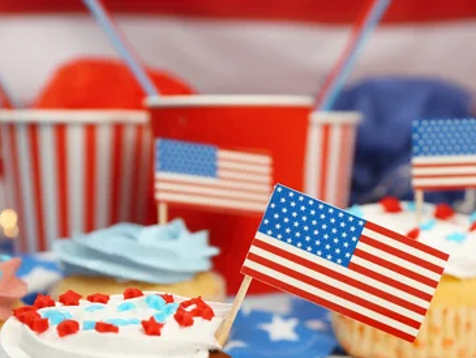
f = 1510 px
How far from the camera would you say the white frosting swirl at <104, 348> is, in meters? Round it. It's roughly 0.42 m from the lens.
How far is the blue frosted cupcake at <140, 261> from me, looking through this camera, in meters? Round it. The depth is 0.55 m.
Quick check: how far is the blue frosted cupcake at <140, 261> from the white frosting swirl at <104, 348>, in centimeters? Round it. Roughly 13 cm in a straight line.
